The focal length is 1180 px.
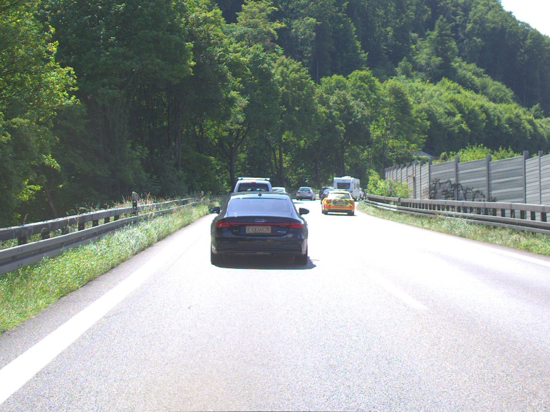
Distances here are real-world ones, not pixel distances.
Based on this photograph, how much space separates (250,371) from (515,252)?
2003cm

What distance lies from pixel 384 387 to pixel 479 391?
716 mm

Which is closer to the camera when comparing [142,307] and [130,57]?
[142,307]

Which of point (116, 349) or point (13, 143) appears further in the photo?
point (13, 143)

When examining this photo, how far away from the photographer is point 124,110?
234 feet

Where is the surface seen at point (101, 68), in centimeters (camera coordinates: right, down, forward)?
(-996, -786, 6754)

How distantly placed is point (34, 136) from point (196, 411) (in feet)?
67.9

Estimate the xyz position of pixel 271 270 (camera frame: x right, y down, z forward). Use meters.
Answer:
(-0.06, 1.18, 21.60)

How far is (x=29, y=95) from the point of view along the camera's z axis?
1233 inches

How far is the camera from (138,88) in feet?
239

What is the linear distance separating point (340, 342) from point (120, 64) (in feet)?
186

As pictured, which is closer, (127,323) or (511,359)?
(511,359)

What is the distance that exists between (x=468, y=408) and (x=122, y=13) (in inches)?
2434

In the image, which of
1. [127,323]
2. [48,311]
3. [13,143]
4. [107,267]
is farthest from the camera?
[13,143]

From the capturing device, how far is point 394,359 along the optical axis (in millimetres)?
10584

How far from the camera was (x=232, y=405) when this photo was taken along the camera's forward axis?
27.1 ft

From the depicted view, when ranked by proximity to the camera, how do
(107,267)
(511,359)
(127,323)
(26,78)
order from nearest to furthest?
(511,359), (127,323), (107,267), (26,78)

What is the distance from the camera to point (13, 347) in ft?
36.4

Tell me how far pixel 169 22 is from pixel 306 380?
215 feet

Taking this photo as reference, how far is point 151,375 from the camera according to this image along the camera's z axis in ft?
31.5

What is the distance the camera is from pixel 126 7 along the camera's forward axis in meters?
68.0

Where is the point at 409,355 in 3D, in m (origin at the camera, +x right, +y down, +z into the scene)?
(1.24, 1.38, 10.91)

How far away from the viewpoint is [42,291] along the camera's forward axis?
46.8 ft
